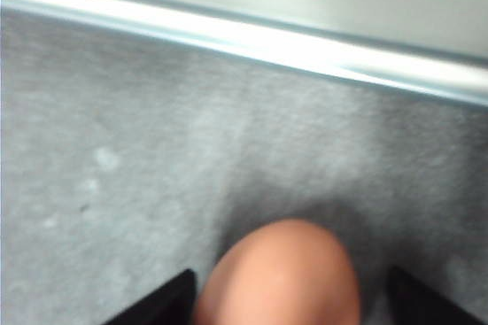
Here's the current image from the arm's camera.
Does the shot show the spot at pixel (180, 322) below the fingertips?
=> yes
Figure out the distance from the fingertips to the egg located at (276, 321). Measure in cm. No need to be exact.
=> 3
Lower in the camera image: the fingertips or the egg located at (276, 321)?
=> the egg located at (276, 321)
